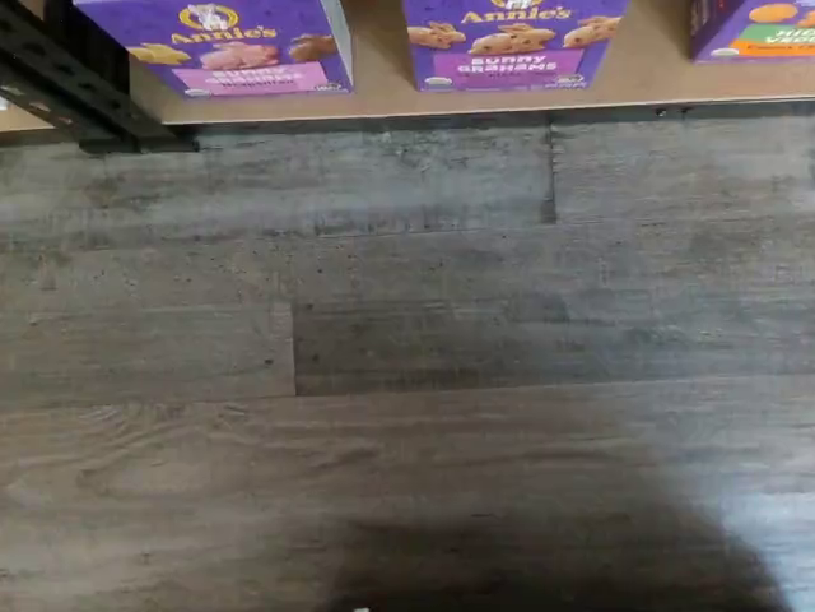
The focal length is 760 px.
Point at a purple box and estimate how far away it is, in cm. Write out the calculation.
Location: (471, 45)
Edge pixels: (411, 45), (606, 45)
Apparent span = 606 - 411 = 195 px
True span ≈ 13.5 cm
Depth = focal length × true span / apparent span = 760 × 13.5 / 195 = 52.6 cm
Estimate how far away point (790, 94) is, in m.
0.62
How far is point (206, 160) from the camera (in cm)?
70.5
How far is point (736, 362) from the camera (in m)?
0.67
